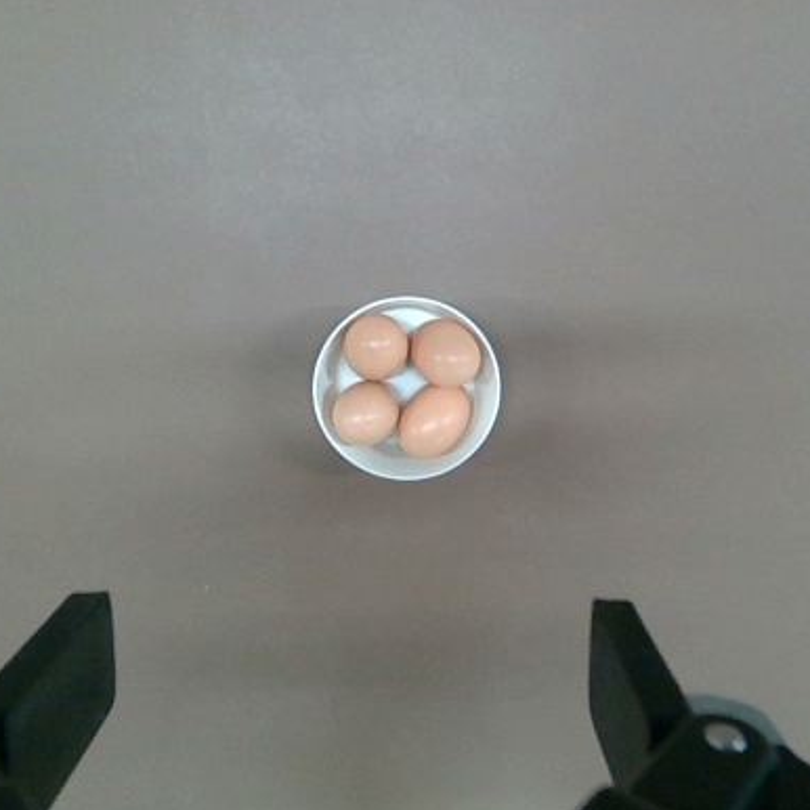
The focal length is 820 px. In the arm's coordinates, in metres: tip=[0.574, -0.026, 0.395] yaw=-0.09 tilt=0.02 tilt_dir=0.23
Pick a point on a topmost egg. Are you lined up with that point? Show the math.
Topmost egg: at (376, 343)
Spot straight below the gripper: (377, 356)
Offset right in the image: about 0.000 m
Offset up in the image: about 0.008 m
Image right, in the arm's axes = (cos(yaw), sin(yaw)) = (cos(-0.09), sin(-0.09)) = (0.996, -0.090)
Image up, in the arm's axes = (-sin(yaw), cos(yaw)) = (0.090, 0.996)
Move = offset right * image right + offset up * image up = 0.000 * (0.996, -0.090) + 0.008 * (0.090, 0.996) = (0.001, 0.008) m
Target = tip + move = (0.574, -0.026) + (0.001, 0.008) = (0.575, -0.018) m
Distance to move = sqrt(0.001^2 + 0.008^2) = 0.008 m
Lined up (within 0.02 m)? 0.008 < 0.02, so yes
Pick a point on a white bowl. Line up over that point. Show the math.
White bowl: at (387, 462)
Spot straight below the gripper: (377, 356)
Offset right in the image: about 0.005 m
Offset up in the image: about -0.072 m
Image right, in the arm's axes = (cos(yaw), sin(yaw)) = (cos(-0.09), sin(-0.09)) = (0.996, -0.090)
Image up, in the arm's axes = (-sin(yaw), cos(yaw)) = (0.090, 0.996)
Move = offset right * image right + offset up * image up = 0.005 * (0.996, -0.090) + (-0.072) * (0.090, 0.996) = (-0.001, -0.072) m
Target = tip + move = (0.574, -0.026) + (-0.001, -0.072) = (0.573, -0.098) m
Distance to move = sqrt((-0.001)^2 + (-0.072)^2) = 0.072 m
Lined up to begin with (within 0.02 m)? 0.072 >= 0.02, so no
